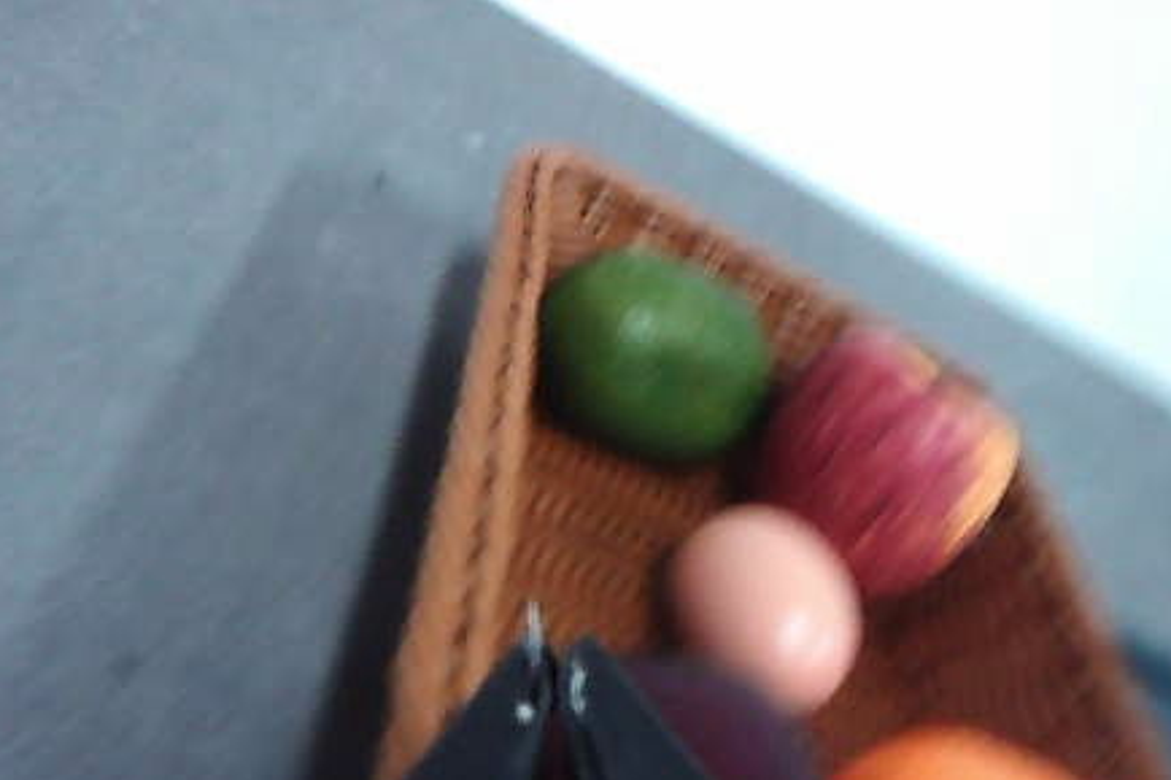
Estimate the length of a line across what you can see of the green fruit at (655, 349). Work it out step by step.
True size: about 6.1 cm
Endpoints: (619, 453), (687, 259)
Size in pixels = sqrt((687 - 619)^2 + (453 - 259)^2) = 206 px
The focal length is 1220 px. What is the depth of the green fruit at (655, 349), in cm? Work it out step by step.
Distance = focal length * true size / size in pixels = 1220 * 6.1 / 206 = 36.1 cm
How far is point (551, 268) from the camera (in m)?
0.398
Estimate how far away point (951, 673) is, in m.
0.358
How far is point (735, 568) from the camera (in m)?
0.308
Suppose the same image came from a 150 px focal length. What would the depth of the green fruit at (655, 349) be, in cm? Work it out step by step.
Distance = focal length * true size / size in pixels = 150 * 6.1 / 206 = 4.4 cm
